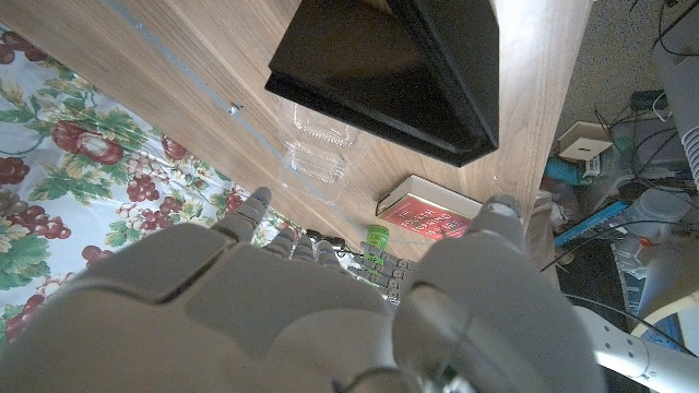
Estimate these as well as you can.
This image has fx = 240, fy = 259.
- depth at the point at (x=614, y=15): 90.0 centimeters
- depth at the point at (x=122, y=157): 50.1 centimeters
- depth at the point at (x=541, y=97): 26.8 centimeters
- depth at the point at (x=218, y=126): 48.5 centimeters
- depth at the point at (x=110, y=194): 48.6 centimeters
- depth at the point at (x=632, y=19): 89.6 centimeters
